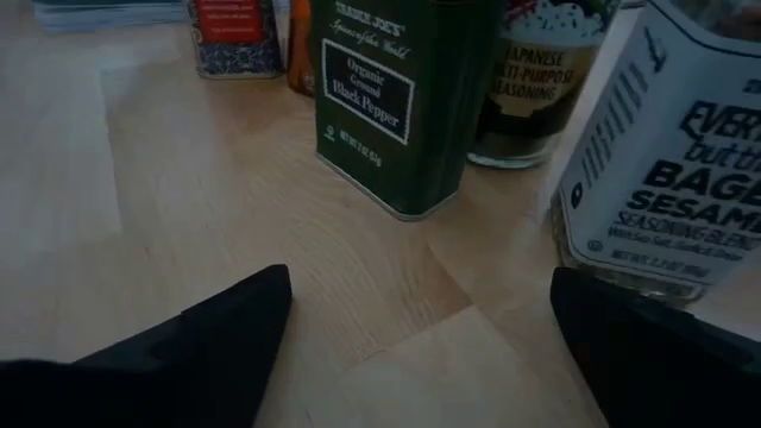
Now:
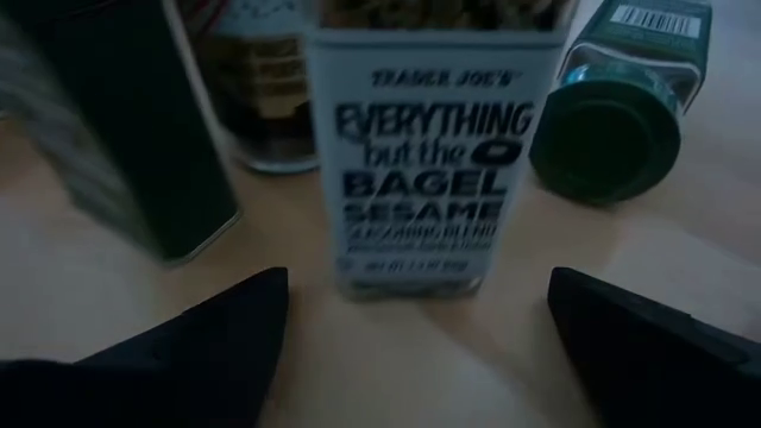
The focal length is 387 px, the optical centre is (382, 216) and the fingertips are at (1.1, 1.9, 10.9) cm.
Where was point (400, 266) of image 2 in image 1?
[644, 259]
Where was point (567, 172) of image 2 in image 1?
out of view
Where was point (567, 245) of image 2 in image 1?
out of view
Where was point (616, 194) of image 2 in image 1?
out of view
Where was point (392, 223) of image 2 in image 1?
[666, 217]
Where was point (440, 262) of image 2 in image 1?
[683, 264]
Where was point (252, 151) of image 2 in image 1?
[474, 144]
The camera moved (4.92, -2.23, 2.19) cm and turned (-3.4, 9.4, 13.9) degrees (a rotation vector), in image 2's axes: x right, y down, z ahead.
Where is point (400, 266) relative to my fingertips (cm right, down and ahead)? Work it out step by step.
Match in image 1: (644, 259)
Lens distortion: small
Without the rotation = (644, 259) rotated by (3.4, -9.4, -13.9) degrees = (560, 182)
Parallax in x = 560 - 400 = 160 px
Pixels from centre = 560 - 382 = 178 px
Depth = (focal length * move right - pixels from centre * move ahead) / parallax = (387 * 4.92 - 178 * 2.19) / 160 = (1904.04 - 389.82) / 160 = 1514.22 / 160 = 9.5 cm
Right of the camera = (x - centre x) * depth / focal length = (400 - 382) * 9.5 / 387 = 0.4 cm
Down from the camera = (y - centre y) * depth / focal length = (266 - 216) * 9.5 / 387 = 1.2 cm
Offset = (right, down, depth) - fingertips = (0.4, 1.2, 9.5) - (1.1, 1.9, 10.9) = (-0.7, -0.7, -1.4) cm
Between the fingers? maybe
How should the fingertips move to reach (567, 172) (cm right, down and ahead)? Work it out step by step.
Match in image 1: out of view, so can't triangulate
Depth by eye ≈ 13.1 cm
Right of the camera = (x - centre x) * depth / focal length = (567 - 382) * 13.1 / 387 = 6.3 cm
Down from the camera = (y - centre y) * depth / focal length = (172 - 216) * 13.1 / 387 = -1.5 cm
Offset = (right, down, depth) - fingertips = (6.3, -1.5, 13.1) - (1.1, 1.9, 10.9) = (5.2, -3.4, 2.2) cm
Between the fingers? no
